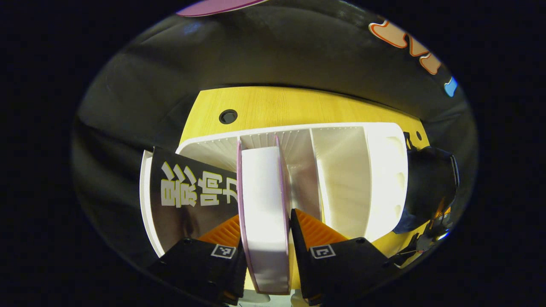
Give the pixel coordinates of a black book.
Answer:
[192, 192]

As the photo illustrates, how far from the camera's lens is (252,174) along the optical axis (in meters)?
0.102

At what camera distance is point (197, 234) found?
0.099 metres

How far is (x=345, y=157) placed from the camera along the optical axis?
229 mm

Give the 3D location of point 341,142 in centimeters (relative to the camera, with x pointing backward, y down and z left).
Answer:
(-22.2, -2.8, -12.0)

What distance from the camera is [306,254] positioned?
61 mm

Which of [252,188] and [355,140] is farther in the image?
[355,140]

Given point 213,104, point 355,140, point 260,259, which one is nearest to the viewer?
point 260,259

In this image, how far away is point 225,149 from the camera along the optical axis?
16.9cm

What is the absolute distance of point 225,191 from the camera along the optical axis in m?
0.167

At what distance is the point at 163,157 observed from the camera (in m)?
0.085

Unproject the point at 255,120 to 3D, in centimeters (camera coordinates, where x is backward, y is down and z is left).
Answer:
(-33.1, -10.4, 4.6)

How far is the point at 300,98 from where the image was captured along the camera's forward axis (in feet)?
1.176

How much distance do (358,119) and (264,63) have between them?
327mm

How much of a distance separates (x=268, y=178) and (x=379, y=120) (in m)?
0.488

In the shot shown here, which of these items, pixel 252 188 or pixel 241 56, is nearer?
pixel 252 188

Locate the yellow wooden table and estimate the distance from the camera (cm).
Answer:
[290,106], 34.8 cm

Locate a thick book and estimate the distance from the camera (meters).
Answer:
[264, 212], 0.091 meters

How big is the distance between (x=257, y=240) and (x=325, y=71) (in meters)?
0.396

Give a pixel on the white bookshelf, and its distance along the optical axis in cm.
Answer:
[341, 171], 24.8 cm

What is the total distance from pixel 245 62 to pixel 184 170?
30.4 cm
